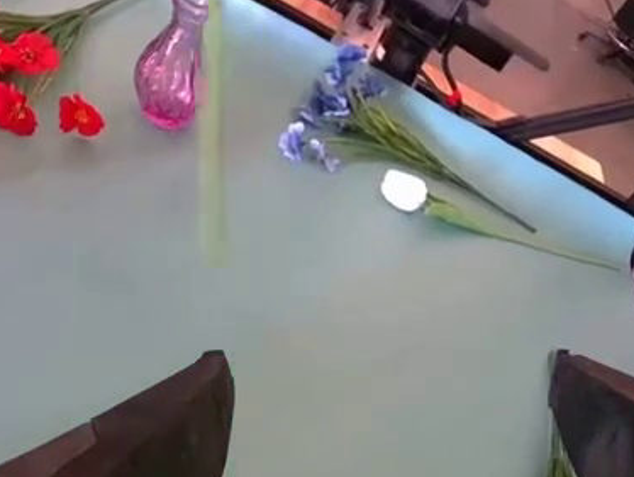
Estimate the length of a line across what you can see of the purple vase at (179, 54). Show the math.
Actual size ≈ 4.2 cm
Edge pixels: (145, 51), (199, 57)
Apparent size = √((199 - 145)² + (57 - 51)²) = 54 px
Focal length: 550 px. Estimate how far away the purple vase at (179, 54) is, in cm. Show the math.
Depth = focal length · actual size / apparent size = 550 · 4.2 / 54 = 42.8 cm
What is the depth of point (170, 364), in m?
0.33
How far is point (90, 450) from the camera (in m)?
0.07
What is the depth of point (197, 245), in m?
0.40
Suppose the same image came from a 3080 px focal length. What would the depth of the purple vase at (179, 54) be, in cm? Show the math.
Depth = focal length · actual size / apparent size = 3080 · 4.2 / 54 = 239.6 cm
